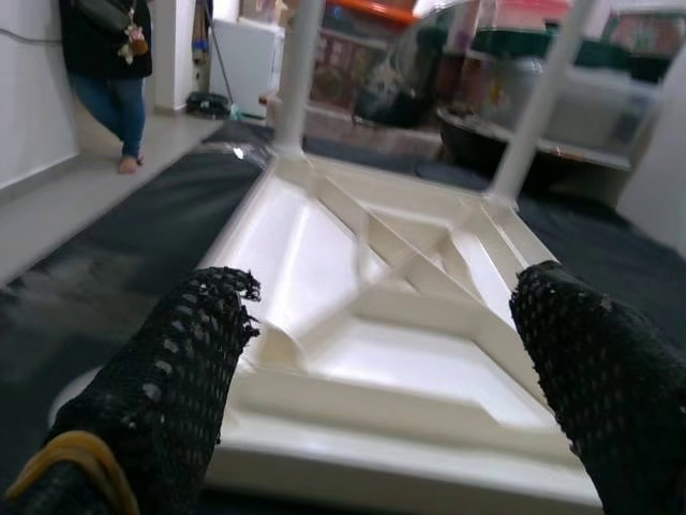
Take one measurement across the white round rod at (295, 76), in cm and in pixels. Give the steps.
Physical size ≈ 3.1 cm
Edges: (285, 75), (311, 79)
Apparent size = sqrt((311 - 285)^2 + (79 - 75)^2) = 26 px
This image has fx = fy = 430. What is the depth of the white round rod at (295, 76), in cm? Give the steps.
Depth = focal length * physical size / apparent size = 430 * 3.1 / 26 = 51.3 cm
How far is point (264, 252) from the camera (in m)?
0.331
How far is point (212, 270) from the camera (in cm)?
9.4
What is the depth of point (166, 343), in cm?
6.7
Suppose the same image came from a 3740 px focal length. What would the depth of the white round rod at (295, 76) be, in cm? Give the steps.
Depth = focal length * physical size / apparent size = 3740 * 3.1 / 26 = 445.9 cm
